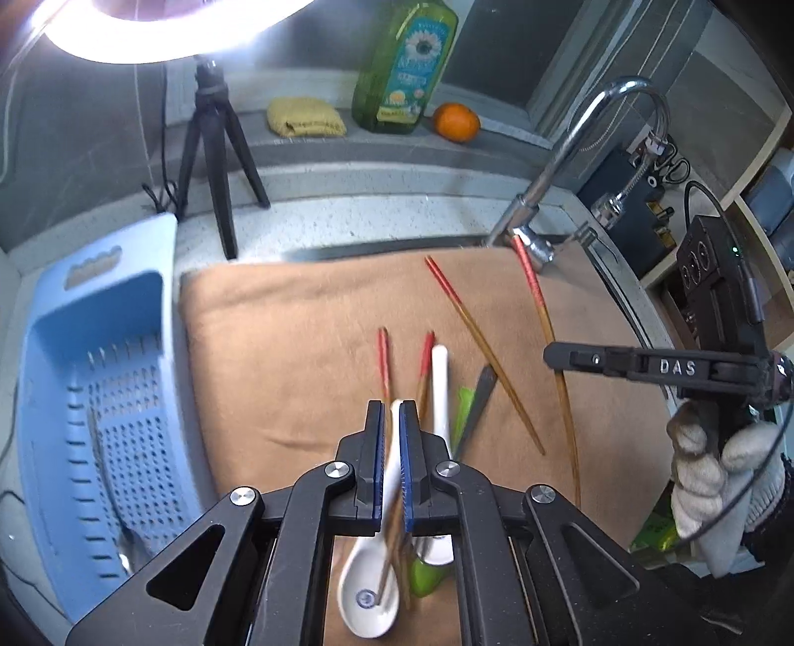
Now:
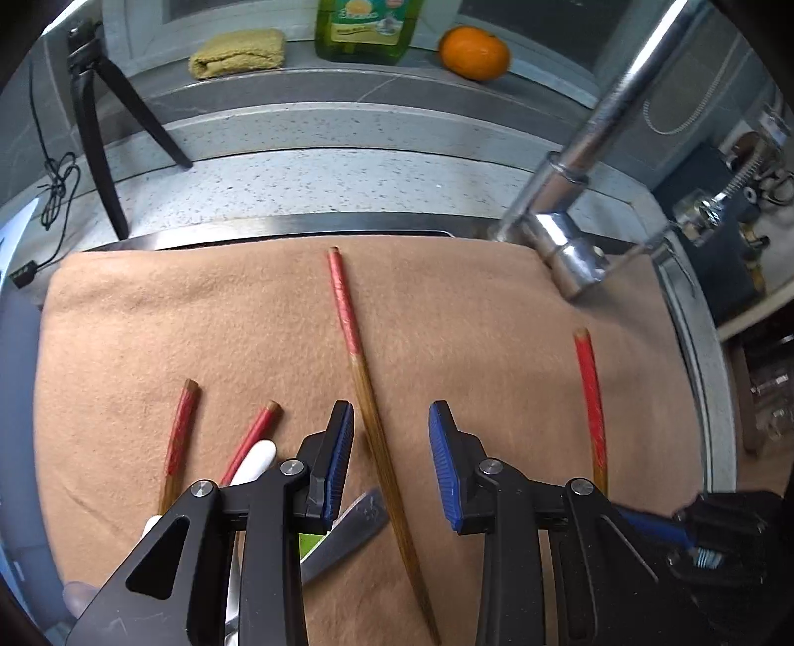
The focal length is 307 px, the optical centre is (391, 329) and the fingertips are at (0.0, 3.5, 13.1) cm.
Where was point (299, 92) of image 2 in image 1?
[354, 155]
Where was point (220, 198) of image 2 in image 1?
[311, 231]
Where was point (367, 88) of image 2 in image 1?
[398, 154]
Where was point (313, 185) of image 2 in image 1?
[373, 222]
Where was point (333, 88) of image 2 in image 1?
[377, 154]
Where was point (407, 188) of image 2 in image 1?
[428, 221]
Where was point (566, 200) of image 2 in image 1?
[527, 219]
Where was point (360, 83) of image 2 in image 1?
[394, 151]
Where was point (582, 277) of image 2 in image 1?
[542, 259]
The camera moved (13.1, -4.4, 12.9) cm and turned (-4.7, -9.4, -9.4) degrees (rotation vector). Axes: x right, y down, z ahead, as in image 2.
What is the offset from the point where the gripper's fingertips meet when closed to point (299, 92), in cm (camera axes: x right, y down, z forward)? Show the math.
Same point in image 1: (354, 155)
Lens distortion: too large to triangulate
Depth ≈ 20.2 cm
Right of the camera ≈ -8.1 cm
Down from the camera ≈ -21.0 cm
Offset = (right, down, depth) - fingertips = (-8.1, -21.0, 20.2) - (0.0, 3.5, 13.1) = (-8.1, -24.5, 7.1) cm
Between the fingers? no
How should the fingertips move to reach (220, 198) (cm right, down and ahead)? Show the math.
Same point in image 1: (311, 231)
Lens distortion: too large to triangulate
Depth ≈ 21.7 cm
Right of the camera ≈ -14.8 cm
Down from the camera ≈ -11.4 cm
Offset = (right, down, depth) - fingertips = (-14.8, -11.4, 21.7) - (0.0, 3.5, 13.1) = (-14.8, -14.9, 8.6) cm
Between the fingers? no
